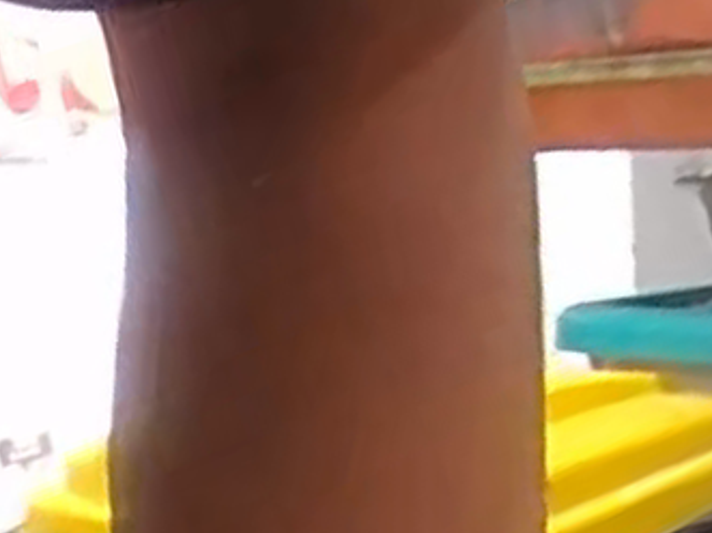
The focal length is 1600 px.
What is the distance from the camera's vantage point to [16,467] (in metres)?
2.436

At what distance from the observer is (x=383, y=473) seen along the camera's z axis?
24.4 centimetres

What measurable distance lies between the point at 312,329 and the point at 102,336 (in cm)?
217.7

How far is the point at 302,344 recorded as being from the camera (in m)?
0.245

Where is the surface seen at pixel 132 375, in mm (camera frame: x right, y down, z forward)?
(-37, 18, 265)

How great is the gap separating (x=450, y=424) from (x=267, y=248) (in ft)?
0.128

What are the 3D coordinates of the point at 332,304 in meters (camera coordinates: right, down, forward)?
(-0.004, 0.006, 0.245)

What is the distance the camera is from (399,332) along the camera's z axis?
24.5 centimetres

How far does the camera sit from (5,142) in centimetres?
252.2

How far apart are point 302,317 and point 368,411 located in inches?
0.69

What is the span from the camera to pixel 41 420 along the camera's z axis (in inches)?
95.38

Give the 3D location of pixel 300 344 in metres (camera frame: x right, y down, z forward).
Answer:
(-0.008, 0.012, 0.245)

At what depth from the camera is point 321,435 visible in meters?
0.244

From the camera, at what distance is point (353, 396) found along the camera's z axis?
24.5cm

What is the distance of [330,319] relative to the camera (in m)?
0.245

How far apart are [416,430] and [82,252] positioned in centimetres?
226.0
